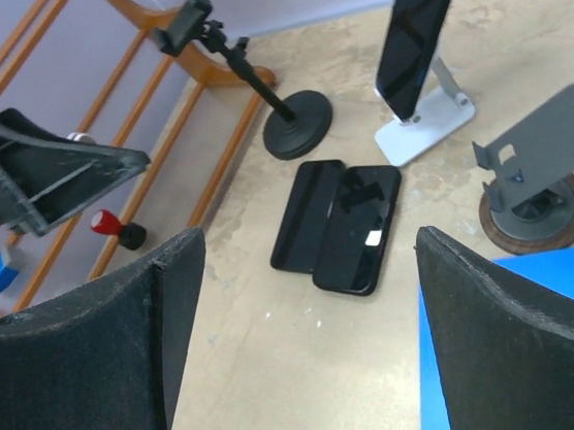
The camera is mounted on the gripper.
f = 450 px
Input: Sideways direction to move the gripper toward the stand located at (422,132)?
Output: right
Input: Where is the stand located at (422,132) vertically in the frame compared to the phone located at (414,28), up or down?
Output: down
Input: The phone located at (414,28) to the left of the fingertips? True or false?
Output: false
